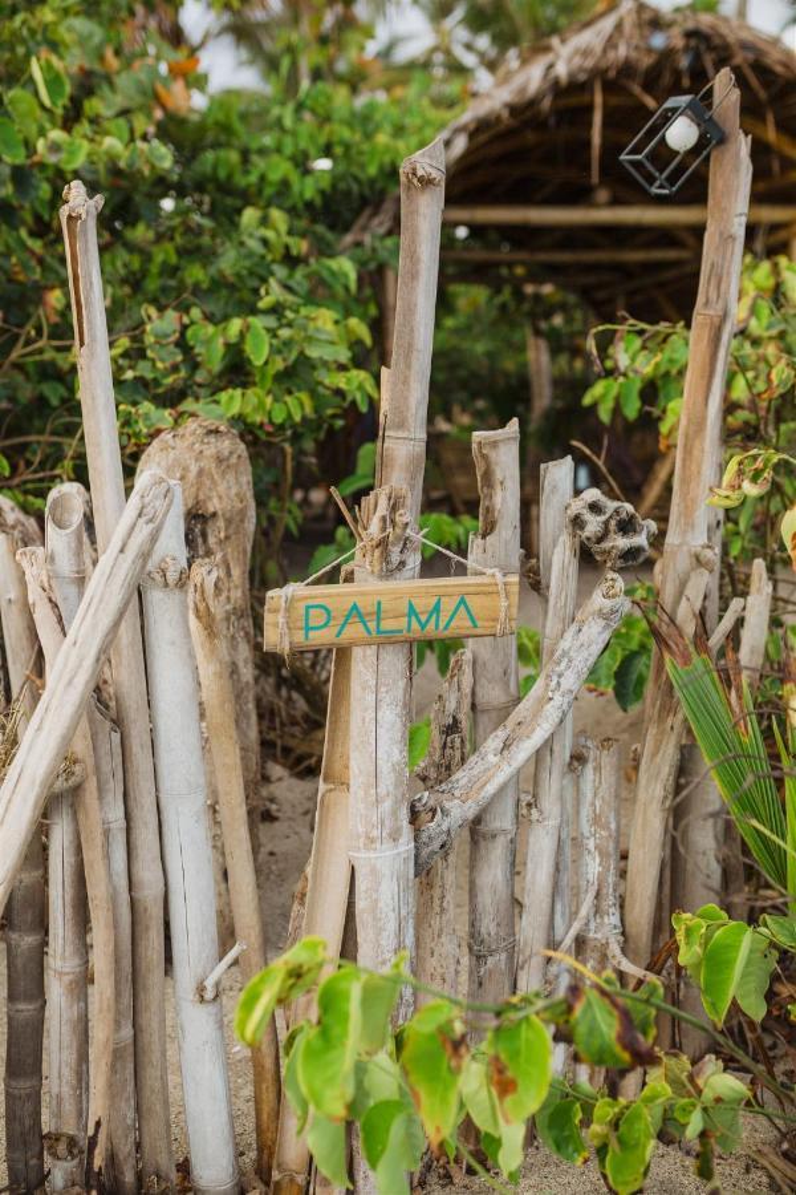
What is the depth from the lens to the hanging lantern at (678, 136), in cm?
185.2
